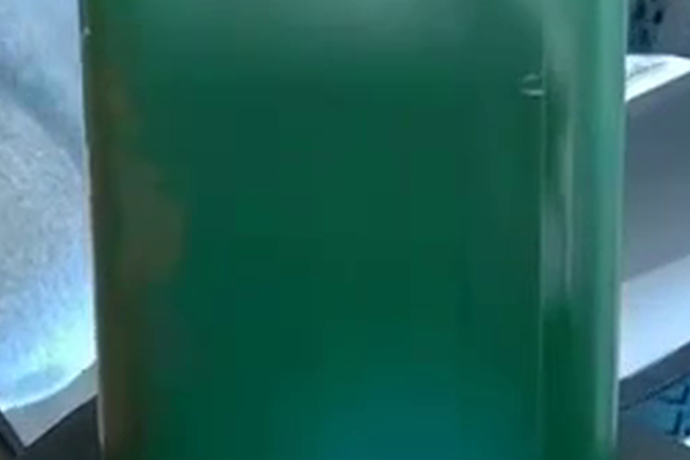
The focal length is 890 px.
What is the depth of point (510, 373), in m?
0.069
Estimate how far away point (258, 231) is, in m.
0.068
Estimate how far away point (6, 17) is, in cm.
48.9
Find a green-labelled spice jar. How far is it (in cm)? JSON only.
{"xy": [349, 225], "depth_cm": 6.8}
